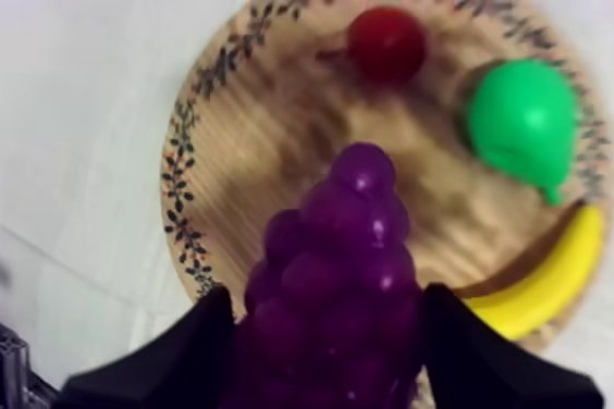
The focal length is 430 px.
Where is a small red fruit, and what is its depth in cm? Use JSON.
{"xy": [388, 45], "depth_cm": 21.4}
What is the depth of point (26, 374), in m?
0.31
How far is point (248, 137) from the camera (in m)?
0.26
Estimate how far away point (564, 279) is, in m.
0.22
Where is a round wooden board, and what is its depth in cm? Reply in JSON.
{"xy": [250, 141], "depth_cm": 26.4}
